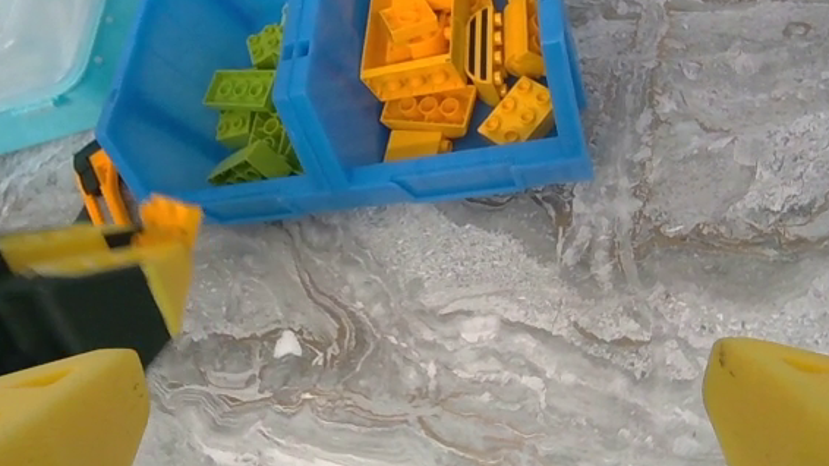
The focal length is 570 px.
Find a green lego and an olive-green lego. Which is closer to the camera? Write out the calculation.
Green lego: pixel (233, 88), depth ~ 45.2 cm
Olive-green lego: pixel (252, 161), depth ~ 38.7 cm
Depths: 38.7 < 45.2
Closer to the camera: olive-green lego
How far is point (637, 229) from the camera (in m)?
0.33
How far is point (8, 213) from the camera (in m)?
0.56
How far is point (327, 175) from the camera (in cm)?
34.5
